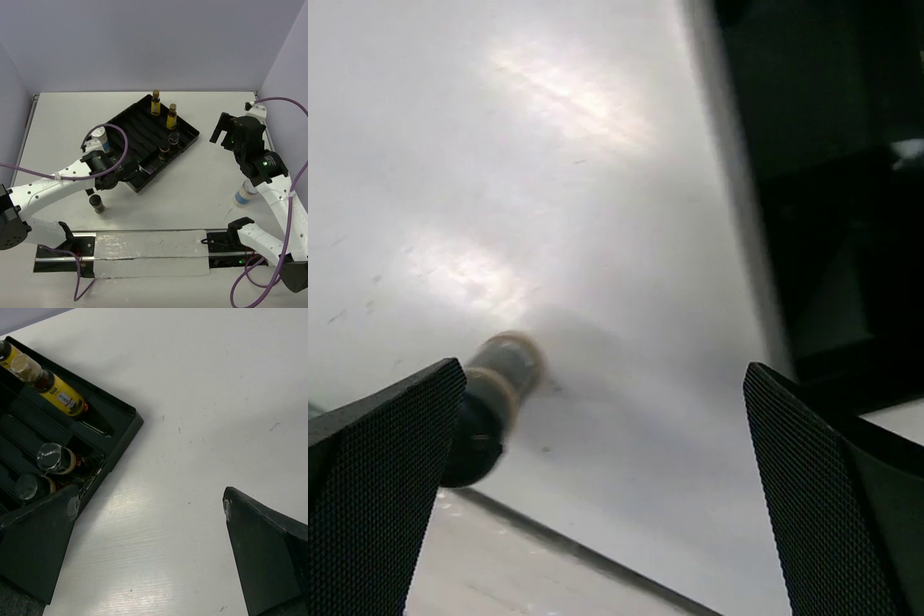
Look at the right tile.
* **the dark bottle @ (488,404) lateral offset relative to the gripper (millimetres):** 43 left
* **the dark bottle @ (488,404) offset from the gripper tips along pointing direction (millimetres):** 10
